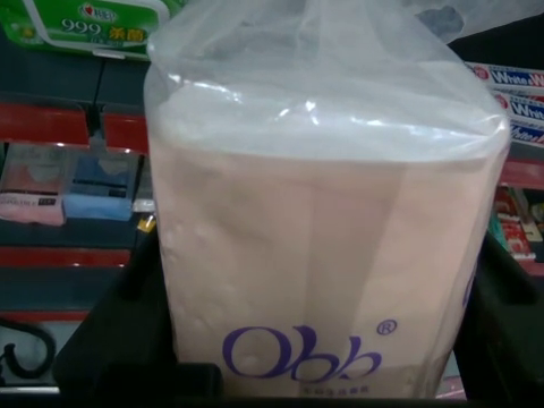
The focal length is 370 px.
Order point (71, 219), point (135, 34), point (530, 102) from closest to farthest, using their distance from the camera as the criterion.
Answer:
point (135, 34), point (530, 102), point (71, 219)

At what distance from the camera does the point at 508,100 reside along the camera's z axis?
43.2cm

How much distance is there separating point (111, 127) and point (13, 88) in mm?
90

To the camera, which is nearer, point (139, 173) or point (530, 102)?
point (530, 102)

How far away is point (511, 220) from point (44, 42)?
1.036m

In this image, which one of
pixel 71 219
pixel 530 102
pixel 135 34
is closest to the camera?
pixel 135 34

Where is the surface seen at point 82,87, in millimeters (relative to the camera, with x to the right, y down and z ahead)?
(-184, -112, 361)

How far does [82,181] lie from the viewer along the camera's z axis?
0.714 metres

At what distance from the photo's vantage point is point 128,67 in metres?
0.382

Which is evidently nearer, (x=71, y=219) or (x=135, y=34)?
(x=135, y=34)

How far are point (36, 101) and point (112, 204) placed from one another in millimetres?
391

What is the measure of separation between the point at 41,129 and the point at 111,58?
10.0cm

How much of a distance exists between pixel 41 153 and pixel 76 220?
0.491ft

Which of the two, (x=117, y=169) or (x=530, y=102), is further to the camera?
(x=117, y=169)

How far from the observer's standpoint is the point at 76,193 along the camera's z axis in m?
0.705

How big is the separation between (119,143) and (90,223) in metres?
0.416

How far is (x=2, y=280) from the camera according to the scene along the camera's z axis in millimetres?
992

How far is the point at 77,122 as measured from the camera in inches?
14.08

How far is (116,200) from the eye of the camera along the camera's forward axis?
715mm

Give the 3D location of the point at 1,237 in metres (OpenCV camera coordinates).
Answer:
(-0.492, 0.061, 0.680)

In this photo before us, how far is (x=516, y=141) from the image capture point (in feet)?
1.489

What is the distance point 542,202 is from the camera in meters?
0.992

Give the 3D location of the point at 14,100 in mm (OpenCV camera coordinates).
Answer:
(-236, -95, 342)
